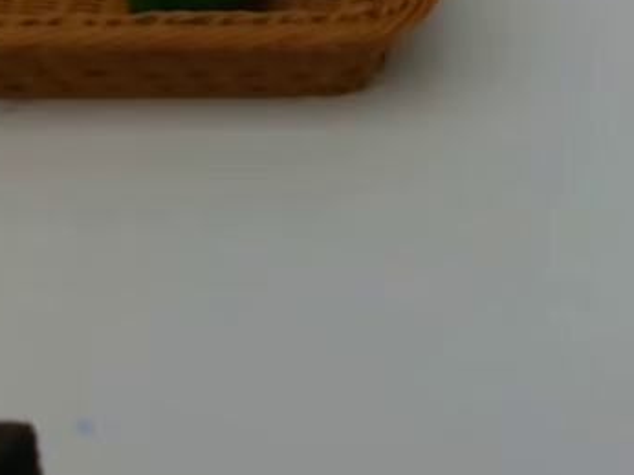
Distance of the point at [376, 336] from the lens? The depth is 45.5 cm.
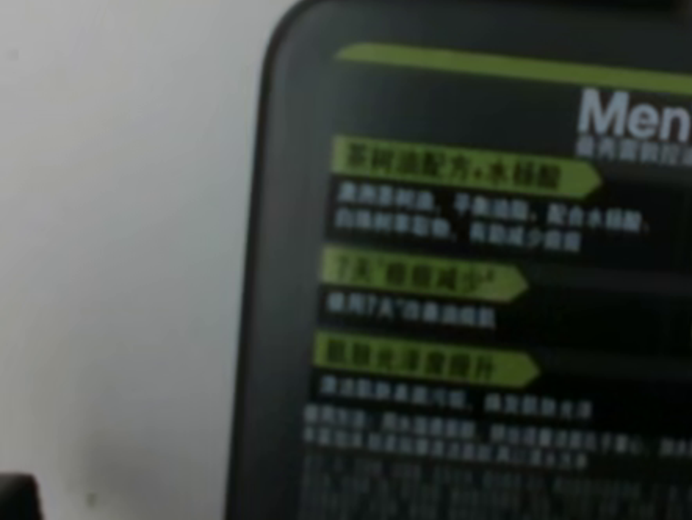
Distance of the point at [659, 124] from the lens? The depth is 9.4 cm.
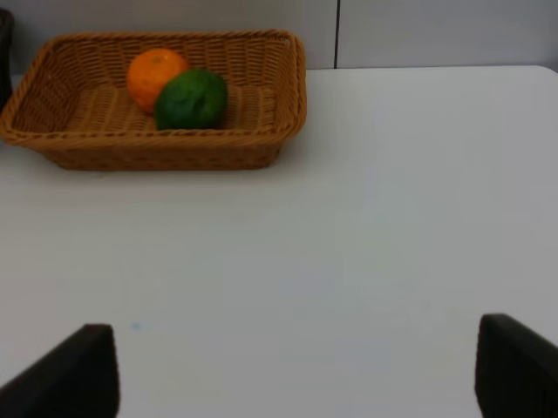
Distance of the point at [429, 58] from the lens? The depth is 66.8 cm.
